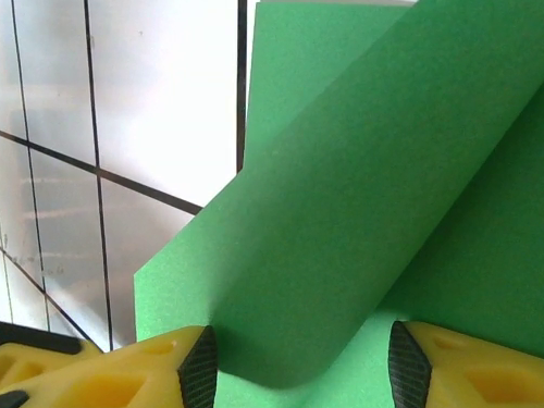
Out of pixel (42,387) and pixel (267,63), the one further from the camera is pixel (267,63).
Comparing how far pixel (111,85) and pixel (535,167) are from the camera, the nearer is pixel (535,167).
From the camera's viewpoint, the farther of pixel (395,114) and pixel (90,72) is pixel (90,72).
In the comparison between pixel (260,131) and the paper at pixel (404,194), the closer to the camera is the paper at pixel (404,194).
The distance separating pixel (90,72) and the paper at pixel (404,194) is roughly 16.2 centimeters.
